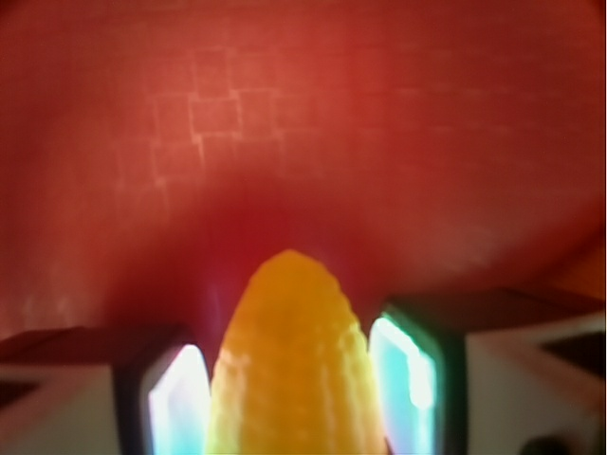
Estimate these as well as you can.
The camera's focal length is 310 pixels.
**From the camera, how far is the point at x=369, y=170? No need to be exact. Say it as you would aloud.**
Three inches.

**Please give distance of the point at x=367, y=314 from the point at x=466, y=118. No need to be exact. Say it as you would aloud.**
Two inches.

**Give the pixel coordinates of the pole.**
Not in this picture.

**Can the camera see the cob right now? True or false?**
True.

